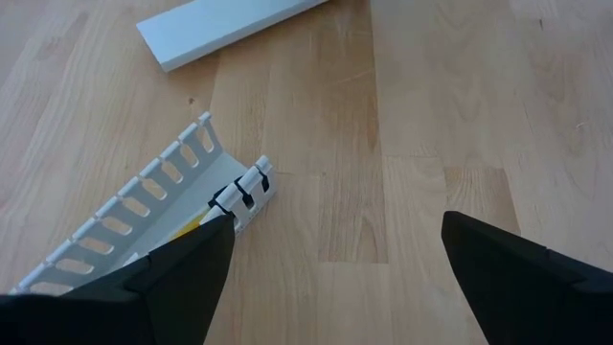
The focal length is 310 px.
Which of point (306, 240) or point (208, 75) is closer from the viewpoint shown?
point (306, 240)

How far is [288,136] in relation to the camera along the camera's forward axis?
22.4 centimetres

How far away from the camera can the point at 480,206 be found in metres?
0.202

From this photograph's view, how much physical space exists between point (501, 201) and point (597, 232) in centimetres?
5.9

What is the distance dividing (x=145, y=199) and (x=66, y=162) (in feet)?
0.284

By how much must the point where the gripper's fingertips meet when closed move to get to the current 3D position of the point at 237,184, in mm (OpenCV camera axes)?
(-50, -14, 61)

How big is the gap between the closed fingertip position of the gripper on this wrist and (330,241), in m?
0.087

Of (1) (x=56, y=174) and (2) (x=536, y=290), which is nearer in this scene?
(2) (x=536, y=290)

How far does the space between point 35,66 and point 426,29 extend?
0.330m

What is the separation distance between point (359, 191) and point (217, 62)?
0.513 ft

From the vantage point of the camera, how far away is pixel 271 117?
232 mm

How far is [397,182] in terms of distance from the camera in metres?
0.209

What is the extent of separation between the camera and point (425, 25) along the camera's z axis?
270 millimetres

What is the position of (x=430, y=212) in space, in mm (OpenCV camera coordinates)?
(79, 24, 201)

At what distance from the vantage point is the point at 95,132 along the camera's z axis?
22.6cm

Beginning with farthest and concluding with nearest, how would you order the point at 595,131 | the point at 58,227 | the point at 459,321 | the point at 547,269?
1. the point at 595,131
2. the point at 58,227
3. the point at 459,321
4. the point at 547,269

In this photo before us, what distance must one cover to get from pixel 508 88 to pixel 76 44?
0.360 meters

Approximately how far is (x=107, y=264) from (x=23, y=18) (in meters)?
0.255

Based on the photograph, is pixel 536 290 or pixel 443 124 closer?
pixel 536 290

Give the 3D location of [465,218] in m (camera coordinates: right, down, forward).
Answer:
(0.049, 0.014, 0.097)

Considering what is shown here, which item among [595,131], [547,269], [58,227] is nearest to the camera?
[547,269]

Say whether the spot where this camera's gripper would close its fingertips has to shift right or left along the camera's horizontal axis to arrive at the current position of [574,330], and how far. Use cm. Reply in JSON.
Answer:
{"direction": "right", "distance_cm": 4.2}

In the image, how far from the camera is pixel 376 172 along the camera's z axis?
213mm

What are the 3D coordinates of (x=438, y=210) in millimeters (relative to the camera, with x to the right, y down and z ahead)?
(84, 23, 201)

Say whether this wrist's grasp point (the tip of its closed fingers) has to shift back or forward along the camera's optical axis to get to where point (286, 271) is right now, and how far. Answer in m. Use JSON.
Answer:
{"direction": "forward", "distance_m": 0.077}

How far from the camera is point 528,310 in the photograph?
7.0 centimetres

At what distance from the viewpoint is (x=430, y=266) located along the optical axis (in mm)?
187
